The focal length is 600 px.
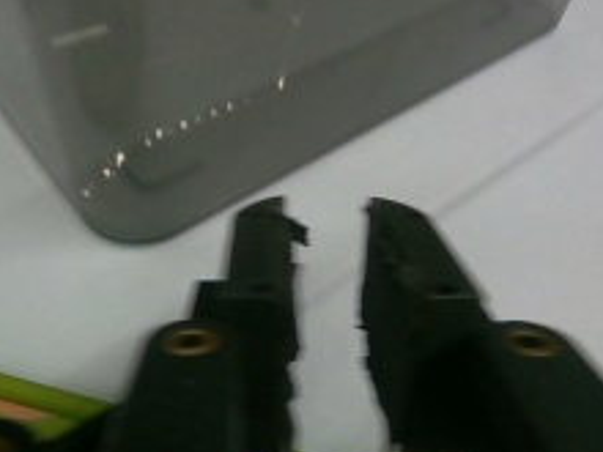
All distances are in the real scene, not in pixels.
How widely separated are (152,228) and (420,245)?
97 millimetres

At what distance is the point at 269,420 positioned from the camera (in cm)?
8.4

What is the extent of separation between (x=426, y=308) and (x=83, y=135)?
0.098 m

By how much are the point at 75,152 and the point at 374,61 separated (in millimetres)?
92

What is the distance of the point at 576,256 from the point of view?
7.38 inches

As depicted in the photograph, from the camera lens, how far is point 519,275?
18.1cm

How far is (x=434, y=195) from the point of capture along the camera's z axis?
197 mm

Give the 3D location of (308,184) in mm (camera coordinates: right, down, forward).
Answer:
(2, -13, 194)

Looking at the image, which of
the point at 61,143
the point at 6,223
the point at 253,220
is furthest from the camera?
the point at 6,223

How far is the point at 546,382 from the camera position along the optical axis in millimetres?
67

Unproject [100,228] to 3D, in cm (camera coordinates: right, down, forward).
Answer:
(-5.8, 0.1, 17.0)

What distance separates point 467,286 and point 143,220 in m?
0.106

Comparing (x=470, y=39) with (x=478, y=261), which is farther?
(x=470, y=39)

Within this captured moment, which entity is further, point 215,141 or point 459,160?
point 459,160

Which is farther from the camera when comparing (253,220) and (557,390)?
(253,220)

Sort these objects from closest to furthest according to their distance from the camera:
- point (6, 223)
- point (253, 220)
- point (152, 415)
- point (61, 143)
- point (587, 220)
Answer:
point (152, 415) < point (253, 220) < point (61, 143) < point (6, 223) < point (587, 220)

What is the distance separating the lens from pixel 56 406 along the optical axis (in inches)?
5.05

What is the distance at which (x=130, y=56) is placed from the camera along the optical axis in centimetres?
12.1

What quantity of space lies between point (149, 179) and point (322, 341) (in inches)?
2.46

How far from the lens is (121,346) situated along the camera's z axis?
15.3 cm

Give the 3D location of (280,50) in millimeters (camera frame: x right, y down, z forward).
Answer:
(-5, -44, 151)

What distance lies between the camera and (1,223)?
17.2 centimetres

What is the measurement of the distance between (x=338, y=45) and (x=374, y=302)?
3.68 inches
